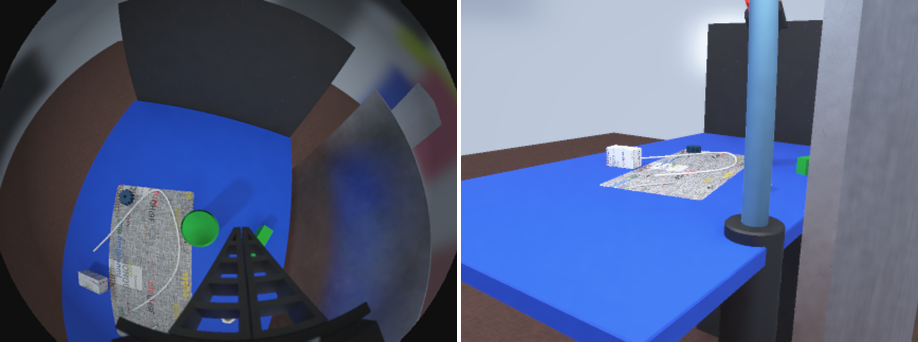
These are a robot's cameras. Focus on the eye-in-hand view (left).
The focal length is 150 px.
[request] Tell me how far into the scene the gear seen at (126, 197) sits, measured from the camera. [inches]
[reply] The camera is 12.6 in from the gear seen at (126, 197).
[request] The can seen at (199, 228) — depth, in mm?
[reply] 235 mm, roughly.
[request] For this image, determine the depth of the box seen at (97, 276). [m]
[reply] Around 0.210 m.
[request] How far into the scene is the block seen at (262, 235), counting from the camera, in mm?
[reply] The camera is 328 mm from the block seen at (262, 235).
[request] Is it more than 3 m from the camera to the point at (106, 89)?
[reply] No.
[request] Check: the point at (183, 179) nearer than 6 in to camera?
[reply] No.
